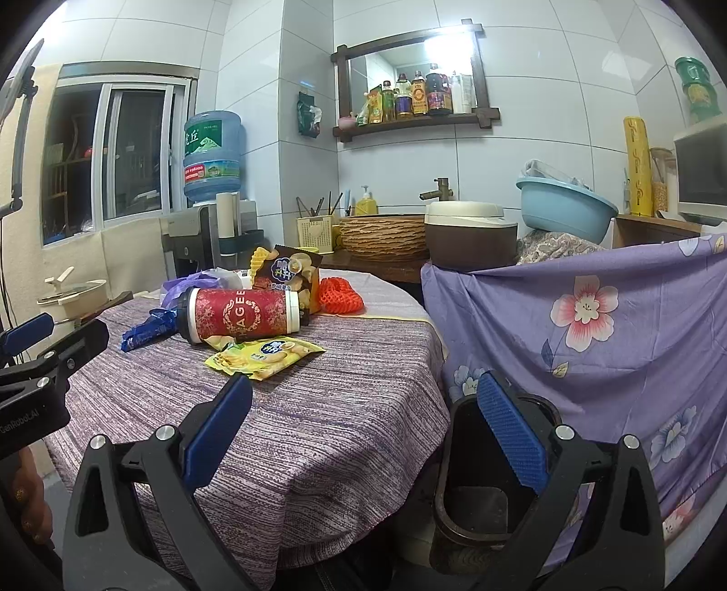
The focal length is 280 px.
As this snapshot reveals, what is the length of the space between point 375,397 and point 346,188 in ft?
3.97

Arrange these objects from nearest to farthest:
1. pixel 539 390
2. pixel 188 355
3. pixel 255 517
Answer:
1. pixel 255 517
2. pixel 188 355
3. pixel 539 390

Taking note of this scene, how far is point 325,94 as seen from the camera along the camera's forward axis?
1.11m

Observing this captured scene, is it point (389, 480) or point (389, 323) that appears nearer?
point (389, 480)

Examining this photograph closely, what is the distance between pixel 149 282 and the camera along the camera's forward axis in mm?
968

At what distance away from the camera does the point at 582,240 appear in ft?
1.75

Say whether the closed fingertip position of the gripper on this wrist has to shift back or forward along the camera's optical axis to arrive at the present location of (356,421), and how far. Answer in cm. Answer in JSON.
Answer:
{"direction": "forward", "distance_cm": 10.4}

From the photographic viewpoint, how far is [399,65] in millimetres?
981

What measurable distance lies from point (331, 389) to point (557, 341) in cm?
48.2

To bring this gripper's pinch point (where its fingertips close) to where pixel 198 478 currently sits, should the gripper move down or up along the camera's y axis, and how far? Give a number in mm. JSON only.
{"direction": "down", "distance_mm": 17}

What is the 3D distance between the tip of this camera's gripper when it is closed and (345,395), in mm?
157

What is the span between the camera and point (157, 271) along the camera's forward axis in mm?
1005

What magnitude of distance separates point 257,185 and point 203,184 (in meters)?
0.23

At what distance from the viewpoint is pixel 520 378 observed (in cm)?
56.1

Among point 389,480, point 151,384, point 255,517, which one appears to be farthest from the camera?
point 151,384

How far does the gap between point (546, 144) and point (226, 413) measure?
48.65 inches

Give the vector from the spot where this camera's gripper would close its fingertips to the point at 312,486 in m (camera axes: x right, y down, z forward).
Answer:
(-0.044, 0.125, 0.063)

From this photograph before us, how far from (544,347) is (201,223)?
1.11m

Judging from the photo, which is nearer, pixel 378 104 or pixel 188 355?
pixel 188 355

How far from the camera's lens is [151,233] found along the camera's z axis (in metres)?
0.96

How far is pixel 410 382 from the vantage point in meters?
0.29

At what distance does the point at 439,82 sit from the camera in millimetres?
846

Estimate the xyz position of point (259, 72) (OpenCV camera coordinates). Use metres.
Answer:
(-0.467, -0.984, 0.886)

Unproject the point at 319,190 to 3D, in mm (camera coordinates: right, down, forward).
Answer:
(-204, -468, 1192)

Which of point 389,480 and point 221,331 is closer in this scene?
point 389,480

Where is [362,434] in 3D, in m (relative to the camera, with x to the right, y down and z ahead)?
(-0.001, 0.121, 0.221)

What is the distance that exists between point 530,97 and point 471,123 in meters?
0.30
